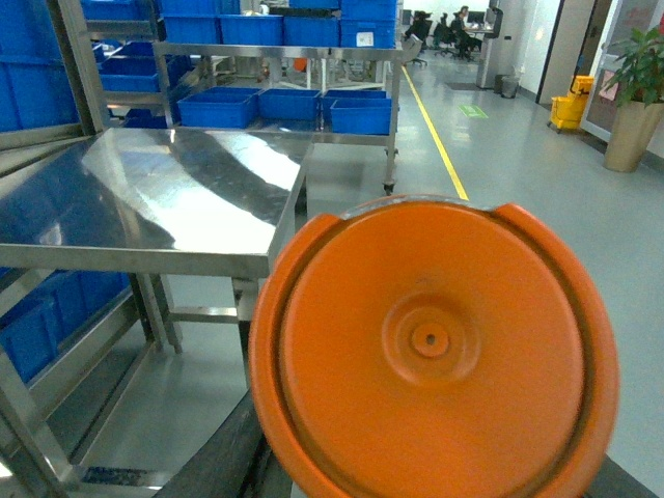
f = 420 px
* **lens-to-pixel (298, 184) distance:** 83.6 cm
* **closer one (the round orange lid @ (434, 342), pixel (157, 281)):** the round orange lid @ (434, 342)
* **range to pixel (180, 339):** 148.1 cm
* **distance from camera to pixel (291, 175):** 83.2 cm
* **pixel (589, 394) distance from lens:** 6.5 cm
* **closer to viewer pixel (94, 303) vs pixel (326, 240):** pixel (326, 240)
